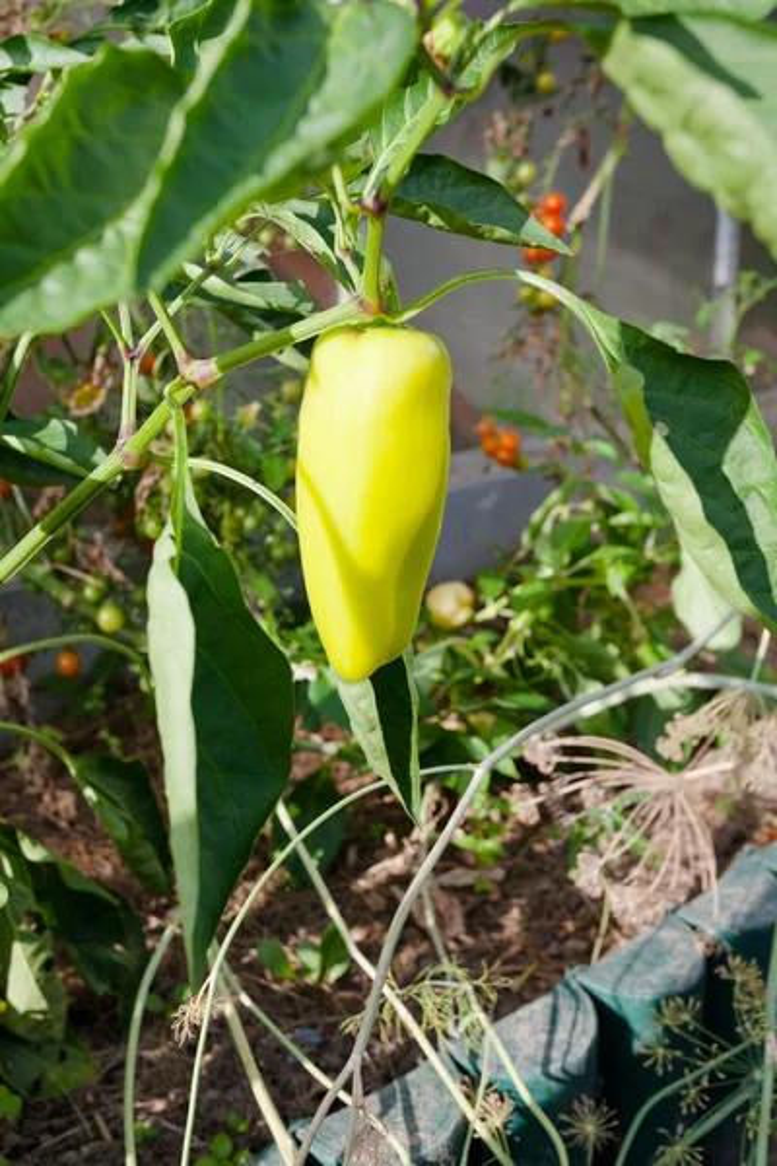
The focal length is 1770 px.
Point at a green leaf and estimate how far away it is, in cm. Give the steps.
Location: (214, 720)
Edges: (191, 494), (199, 976)
Size in pixels = √((199 - 191)² + (976 - 494)²) = 482 px
Actual size ≈ 14.7 cm
Depth = focal length × actual size / size in pixels = 1770 × 14.7 / 482 = 54.0 cm
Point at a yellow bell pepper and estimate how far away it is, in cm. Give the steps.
Location: (371, 486)
Edges: (360, 677), (383, 327)
Size in pixels = √((383 - 360)² + (677 - 327)²) = 351 px
Actual size ≈ 11.2 cm
Depth = focal length × actual size / size in pixels = 1770 × 11.2 / 351 = 56.5 cm
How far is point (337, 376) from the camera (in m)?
0.557
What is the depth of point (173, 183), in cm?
43.2
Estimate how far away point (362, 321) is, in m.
0.572
